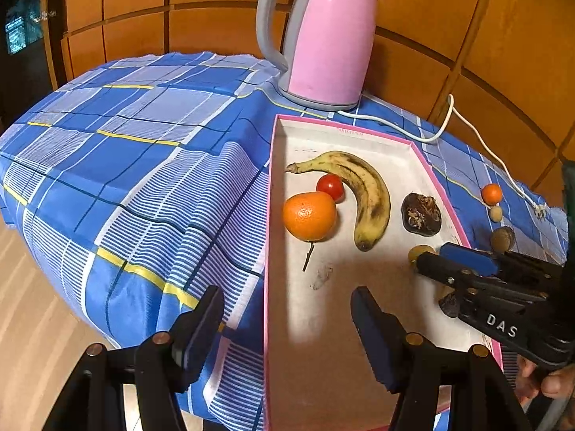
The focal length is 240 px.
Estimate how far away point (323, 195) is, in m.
0.18
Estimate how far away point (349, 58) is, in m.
0.29
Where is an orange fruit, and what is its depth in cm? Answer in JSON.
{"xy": [309, 214], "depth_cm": 17.0}
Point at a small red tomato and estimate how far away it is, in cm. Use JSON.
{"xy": [329, 184], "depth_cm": 21.2}
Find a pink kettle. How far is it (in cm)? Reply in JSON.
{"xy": [322, 65], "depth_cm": 29.7}
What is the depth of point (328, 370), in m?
0.14
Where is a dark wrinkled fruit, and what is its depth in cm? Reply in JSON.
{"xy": [419, 210], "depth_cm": 20.8}
